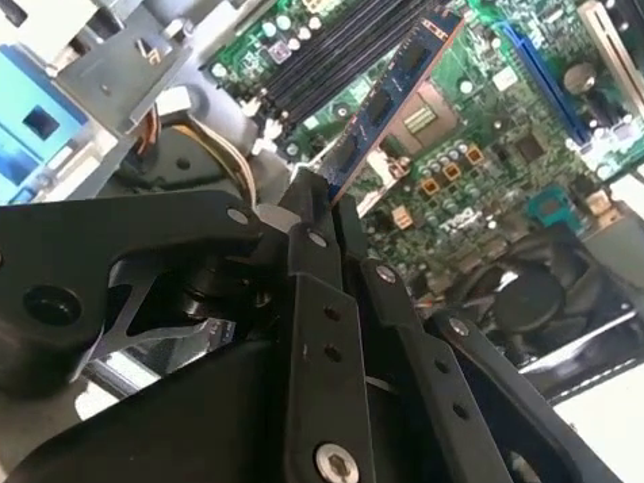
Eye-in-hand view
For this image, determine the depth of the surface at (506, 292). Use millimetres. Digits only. 338
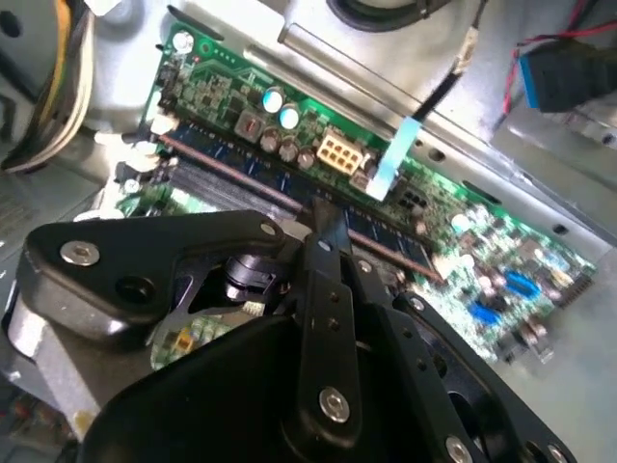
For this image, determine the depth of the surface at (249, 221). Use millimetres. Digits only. 110
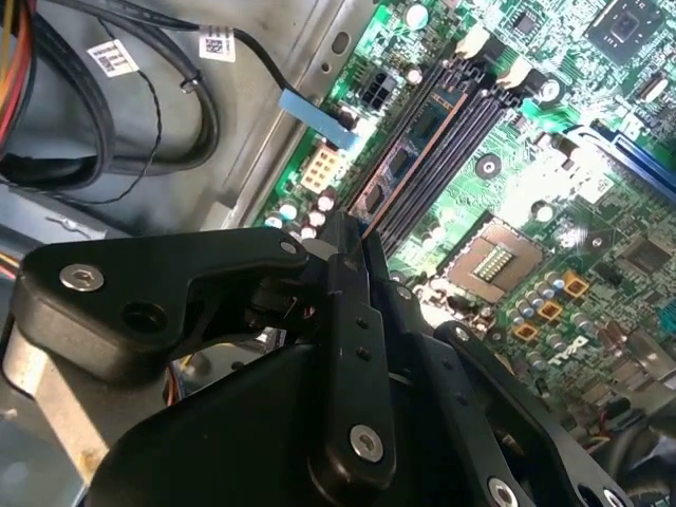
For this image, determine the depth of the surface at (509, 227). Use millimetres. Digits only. 206
